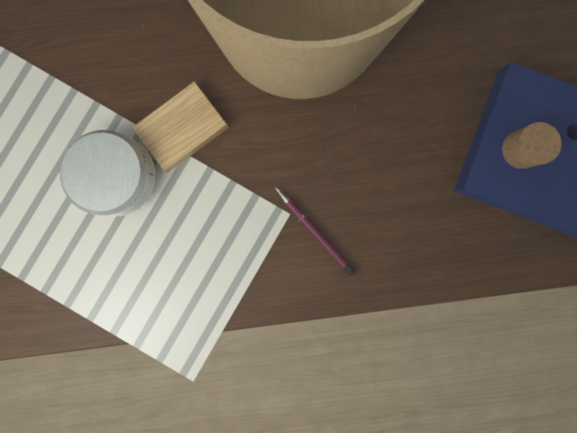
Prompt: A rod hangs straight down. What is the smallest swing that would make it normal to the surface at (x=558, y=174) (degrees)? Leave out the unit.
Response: 0

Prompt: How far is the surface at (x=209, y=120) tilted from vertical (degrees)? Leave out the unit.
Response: 90

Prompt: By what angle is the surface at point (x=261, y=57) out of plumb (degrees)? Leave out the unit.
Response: 7

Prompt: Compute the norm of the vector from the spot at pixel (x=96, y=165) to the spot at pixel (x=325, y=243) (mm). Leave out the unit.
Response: 241

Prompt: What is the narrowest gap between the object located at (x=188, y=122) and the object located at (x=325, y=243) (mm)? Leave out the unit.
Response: 83

